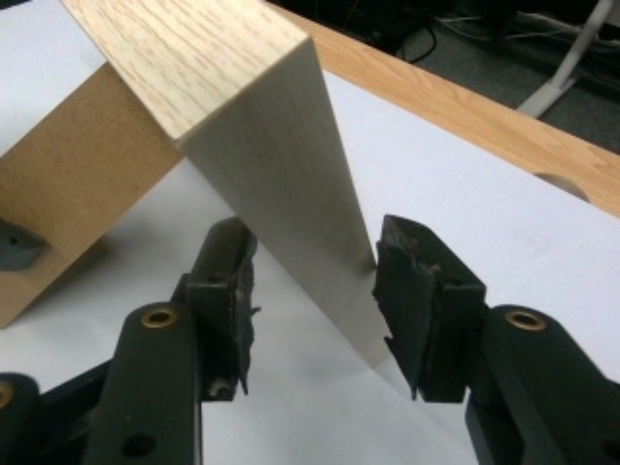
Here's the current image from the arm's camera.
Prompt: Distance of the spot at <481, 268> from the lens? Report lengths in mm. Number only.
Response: 267

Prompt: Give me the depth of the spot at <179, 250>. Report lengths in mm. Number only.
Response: 256

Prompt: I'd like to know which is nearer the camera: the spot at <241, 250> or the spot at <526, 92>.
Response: spot at <241, 250>

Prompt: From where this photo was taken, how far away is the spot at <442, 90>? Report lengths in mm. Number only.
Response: 421

